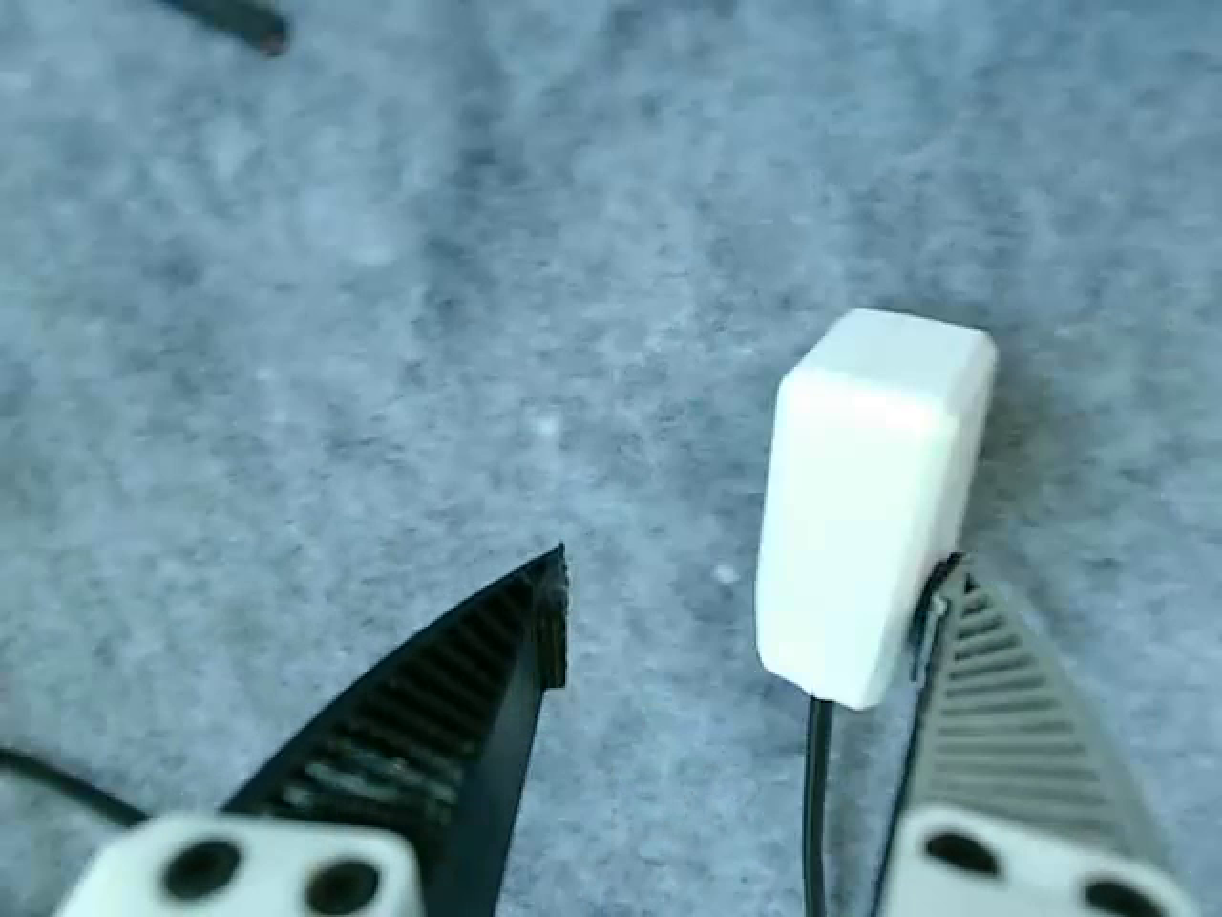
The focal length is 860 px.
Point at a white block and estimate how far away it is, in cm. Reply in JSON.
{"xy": [869, 497], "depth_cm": 11.2}
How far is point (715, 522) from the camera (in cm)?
14.2
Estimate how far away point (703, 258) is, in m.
0.126
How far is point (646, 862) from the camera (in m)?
0.172
